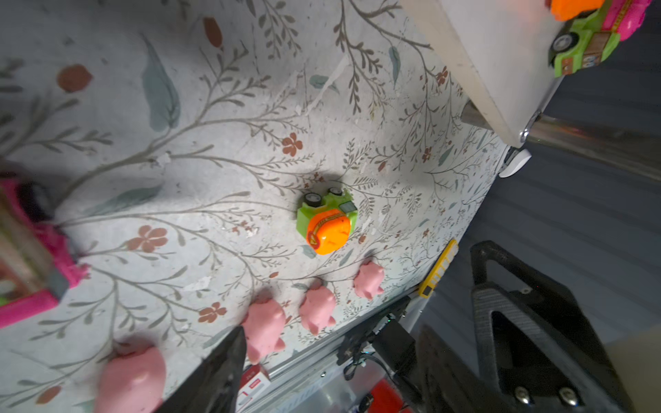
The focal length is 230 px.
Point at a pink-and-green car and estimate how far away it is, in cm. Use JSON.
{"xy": [584, 45], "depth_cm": 15.6}
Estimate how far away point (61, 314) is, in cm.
10.6
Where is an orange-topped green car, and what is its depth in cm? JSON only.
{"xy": [327, 217], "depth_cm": 15.1}
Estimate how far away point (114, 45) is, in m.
0.080
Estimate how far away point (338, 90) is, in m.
0.147
